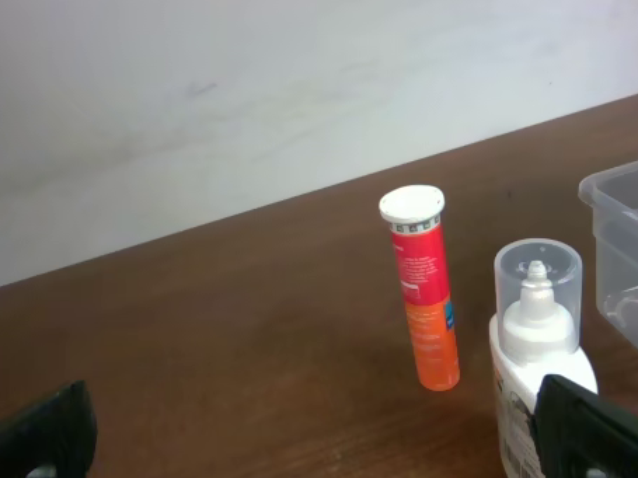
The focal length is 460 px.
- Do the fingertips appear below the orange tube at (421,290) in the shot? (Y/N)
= Y
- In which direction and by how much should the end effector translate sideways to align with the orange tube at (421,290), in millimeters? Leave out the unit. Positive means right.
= 58
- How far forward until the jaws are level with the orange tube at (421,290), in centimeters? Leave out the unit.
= 14.7
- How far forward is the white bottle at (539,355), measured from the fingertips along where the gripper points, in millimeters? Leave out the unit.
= 72
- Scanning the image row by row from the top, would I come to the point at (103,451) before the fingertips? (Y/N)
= N
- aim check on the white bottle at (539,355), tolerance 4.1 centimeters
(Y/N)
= N
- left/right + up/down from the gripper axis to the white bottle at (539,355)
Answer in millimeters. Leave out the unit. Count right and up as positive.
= 89, -48
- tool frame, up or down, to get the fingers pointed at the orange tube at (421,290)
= down
